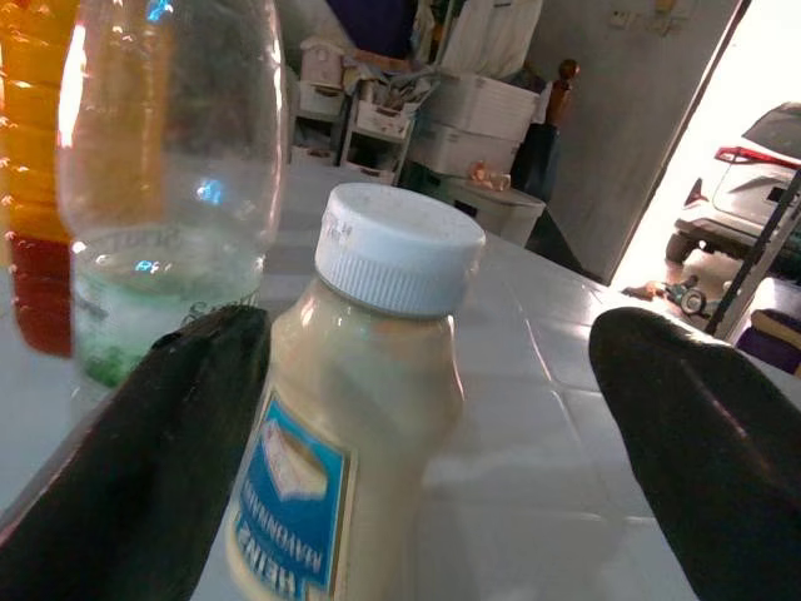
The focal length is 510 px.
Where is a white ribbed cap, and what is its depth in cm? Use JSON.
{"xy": [398, 251], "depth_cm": 10.9}
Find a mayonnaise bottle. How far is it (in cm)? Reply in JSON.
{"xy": [363, 393], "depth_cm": 12.0}
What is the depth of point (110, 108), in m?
0.137
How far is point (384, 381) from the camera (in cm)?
12.0
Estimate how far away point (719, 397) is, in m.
0.067
